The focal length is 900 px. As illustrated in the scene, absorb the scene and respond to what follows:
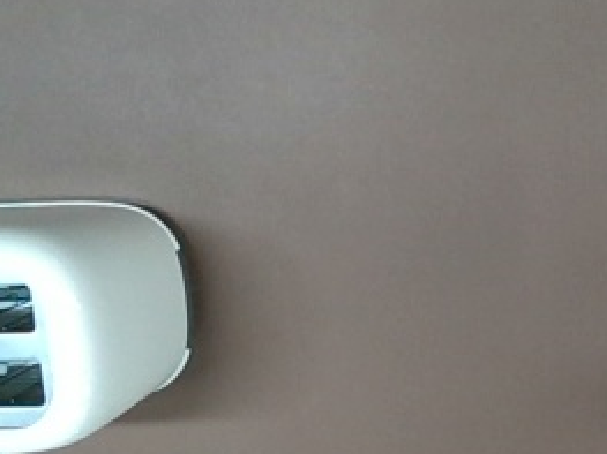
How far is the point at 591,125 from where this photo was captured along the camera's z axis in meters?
0.589

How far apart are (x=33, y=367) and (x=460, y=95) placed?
0.319 metres

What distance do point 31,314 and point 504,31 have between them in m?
0.344

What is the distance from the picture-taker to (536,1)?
0.590 metres

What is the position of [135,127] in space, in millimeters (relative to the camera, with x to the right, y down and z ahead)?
(-113, -66, 655)

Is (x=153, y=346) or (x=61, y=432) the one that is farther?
(x=153, y=346)

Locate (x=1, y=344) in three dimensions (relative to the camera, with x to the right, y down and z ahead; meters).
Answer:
(-0.166, 0.067, 0.527)

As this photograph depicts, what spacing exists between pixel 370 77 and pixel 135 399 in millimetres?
262

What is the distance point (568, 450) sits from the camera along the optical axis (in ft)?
2.006

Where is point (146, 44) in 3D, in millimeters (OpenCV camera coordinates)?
(-103, -121, 647)

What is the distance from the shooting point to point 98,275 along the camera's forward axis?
0.525 meters

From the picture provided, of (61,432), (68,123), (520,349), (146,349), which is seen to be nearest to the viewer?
(61,432)

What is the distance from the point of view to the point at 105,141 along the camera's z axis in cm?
66.0

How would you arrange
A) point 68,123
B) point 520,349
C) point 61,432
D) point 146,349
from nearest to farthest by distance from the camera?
point 61,432 → point 146,349 → point 520,349 → point 68,123

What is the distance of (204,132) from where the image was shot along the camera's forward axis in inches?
25.39

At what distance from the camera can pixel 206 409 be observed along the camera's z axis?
2.181 ft

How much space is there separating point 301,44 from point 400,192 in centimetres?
11.8

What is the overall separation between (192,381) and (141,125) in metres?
0.184

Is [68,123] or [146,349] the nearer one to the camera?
[146,349]

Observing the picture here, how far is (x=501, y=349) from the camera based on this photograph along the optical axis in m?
0.615

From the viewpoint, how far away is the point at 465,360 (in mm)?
622

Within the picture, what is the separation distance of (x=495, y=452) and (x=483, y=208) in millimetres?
177

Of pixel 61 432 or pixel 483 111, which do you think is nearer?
pixel 61 432
